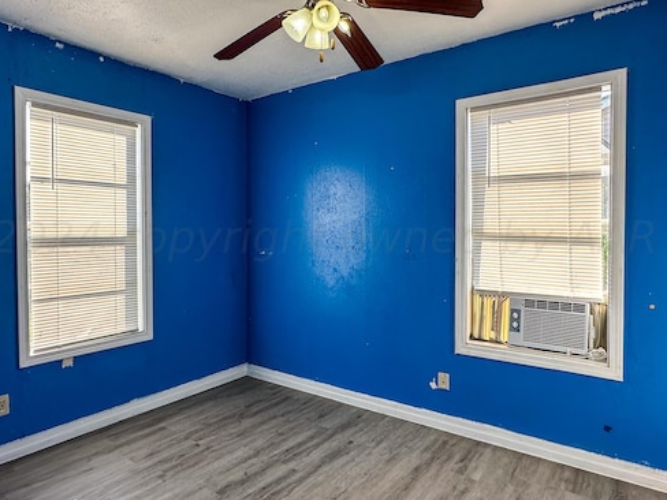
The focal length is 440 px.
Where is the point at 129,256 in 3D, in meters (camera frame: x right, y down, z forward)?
(-1.59, 0.05, 3.30)

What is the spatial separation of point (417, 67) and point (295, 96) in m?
1.17

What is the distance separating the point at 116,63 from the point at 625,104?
3329mm

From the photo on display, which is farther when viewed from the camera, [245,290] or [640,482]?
[245,290]

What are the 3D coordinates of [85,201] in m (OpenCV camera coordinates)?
(-1.76, -0.34, 3.00)

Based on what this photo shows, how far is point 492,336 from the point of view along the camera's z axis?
121 inches

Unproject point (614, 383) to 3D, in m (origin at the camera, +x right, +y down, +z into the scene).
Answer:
(1.60, 0.76, 2.66)

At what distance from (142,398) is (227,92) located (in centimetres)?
273

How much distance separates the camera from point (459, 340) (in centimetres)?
313

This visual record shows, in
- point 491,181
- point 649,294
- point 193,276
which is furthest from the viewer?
point 193,276

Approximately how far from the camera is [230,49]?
221 cm

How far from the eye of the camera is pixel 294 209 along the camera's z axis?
13.1 feet

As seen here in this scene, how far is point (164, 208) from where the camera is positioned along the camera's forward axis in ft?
11.5

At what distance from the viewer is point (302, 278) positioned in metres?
3.96

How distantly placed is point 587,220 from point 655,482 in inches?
57.9

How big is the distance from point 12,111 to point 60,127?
0.99 ft

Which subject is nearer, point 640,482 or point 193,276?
point 640,482

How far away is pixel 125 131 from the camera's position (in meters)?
3.23

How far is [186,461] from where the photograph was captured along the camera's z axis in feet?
8.84

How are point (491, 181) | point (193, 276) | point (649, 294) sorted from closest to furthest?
point (649, 294), point (491, 181), point (193, 276)

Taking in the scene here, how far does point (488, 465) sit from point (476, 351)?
69cm

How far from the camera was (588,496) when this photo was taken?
2.46 m

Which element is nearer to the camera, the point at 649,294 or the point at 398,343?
the point at 649,294
